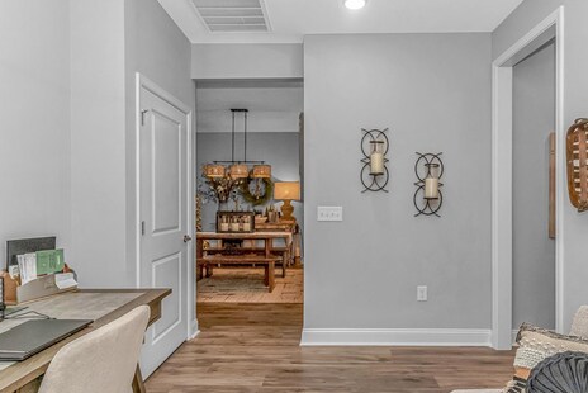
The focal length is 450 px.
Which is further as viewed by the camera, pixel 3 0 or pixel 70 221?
pixel 70 221

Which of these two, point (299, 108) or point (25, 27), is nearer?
point (25, 27)

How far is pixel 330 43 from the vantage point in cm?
382

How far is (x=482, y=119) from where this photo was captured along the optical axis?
3.72 m

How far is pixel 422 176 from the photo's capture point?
3.74 m

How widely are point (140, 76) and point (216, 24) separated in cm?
101

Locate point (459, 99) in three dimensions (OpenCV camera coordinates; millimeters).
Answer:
(1394, -815, 3734)

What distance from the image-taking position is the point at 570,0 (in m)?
2.48

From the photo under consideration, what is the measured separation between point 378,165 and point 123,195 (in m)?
1.95

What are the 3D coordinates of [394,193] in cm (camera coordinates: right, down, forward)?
(85, -3, 375)

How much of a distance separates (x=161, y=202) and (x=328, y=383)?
1.76 metres

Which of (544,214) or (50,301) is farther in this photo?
(544,214)

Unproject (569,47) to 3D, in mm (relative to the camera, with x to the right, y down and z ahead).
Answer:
(1550, -836, 2471)

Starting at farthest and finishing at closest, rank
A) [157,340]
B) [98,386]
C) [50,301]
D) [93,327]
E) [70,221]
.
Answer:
1. [157,340]
2. [70,221]
3. [50,301]
4. [93,327]
5. [98,386]

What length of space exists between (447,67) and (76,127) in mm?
2853

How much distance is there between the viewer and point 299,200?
875 centimetres

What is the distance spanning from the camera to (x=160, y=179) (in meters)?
3.36

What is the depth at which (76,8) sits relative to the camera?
279 centimetres

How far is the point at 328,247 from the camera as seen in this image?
379cm

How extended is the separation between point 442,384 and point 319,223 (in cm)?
155

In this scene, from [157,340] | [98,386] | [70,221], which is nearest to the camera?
[98,386]

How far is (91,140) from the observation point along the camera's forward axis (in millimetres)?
2785

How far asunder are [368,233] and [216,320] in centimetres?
193
